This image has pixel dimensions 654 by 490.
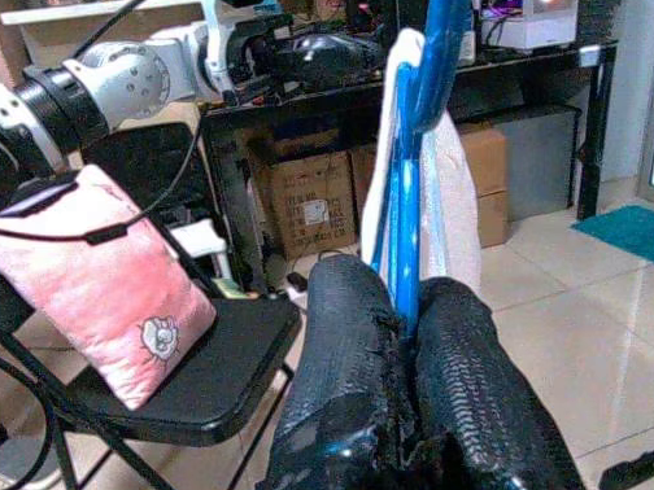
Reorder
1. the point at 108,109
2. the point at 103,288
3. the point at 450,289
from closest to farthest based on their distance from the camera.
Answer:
the point at 450,289 → the point at 108,109 → the point at 103,288

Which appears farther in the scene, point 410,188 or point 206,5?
point 206,5

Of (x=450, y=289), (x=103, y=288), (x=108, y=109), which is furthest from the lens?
(x=103, y=288)

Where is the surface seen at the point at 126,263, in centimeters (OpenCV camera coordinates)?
(-33.2, 3.2, 88.6)

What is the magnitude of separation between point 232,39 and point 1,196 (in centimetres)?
19.4

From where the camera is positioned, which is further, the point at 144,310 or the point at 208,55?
the point at 144,310

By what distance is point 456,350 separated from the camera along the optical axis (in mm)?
70

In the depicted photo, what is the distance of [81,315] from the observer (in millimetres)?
842

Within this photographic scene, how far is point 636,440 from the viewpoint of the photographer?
104.9 cm

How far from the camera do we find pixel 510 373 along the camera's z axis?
67 millimetres

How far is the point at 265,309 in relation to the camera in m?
1.068

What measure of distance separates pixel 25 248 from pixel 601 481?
3.606ft

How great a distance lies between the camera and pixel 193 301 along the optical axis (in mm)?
976

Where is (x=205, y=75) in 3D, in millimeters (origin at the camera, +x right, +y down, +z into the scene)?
(-95, -133, 418)

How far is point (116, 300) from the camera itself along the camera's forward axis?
2.847 feet

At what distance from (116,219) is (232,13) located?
58.7 centimetres

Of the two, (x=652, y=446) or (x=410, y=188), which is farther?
(x=652, y=446)

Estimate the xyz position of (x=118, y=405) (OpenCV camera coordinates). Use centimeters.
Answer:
(-35.3, 27.3, 90.3)

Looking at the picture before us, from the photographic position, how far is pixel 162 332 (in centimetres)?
91.5

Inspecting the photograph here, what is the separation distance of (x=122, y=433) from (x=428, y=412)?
0.954 m

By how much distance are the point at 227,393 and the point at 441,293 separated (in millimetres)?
858

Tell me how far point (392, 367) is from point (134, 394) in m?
0.917

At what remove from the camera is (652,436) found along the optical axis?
1.052m
